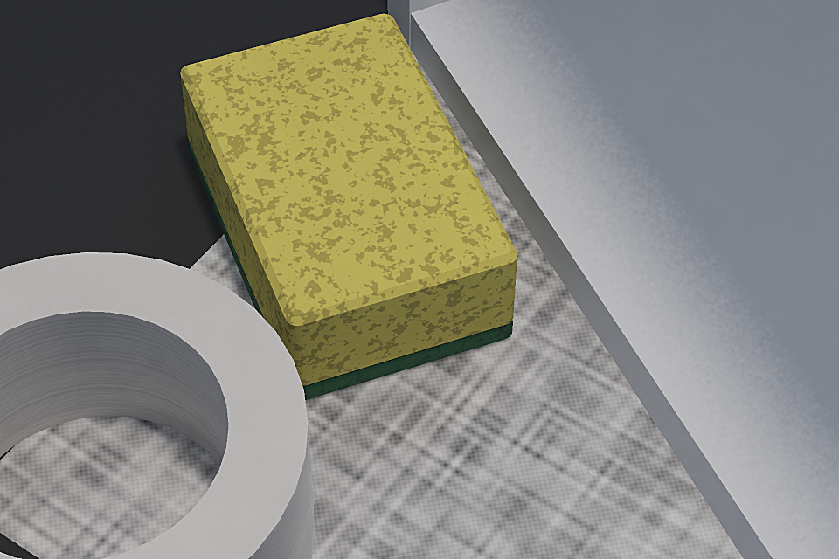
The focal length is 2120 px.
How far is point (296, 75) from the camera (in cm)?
62.2
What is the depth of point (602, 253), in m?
0.608
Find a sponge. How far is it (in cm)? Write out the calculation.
Position in the image: (349, 203)
Endpoints: (284, 39), (421, 364)
Size in pixels = √((421 - 284)² + (364 - 39)²) = 353 px
True size ≈ 10.8 cm
Depth = focal length × true size / size in pixels = 2120 × 10.8 / 353 = 64.9 cm
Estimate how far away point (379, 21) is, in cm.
63.6
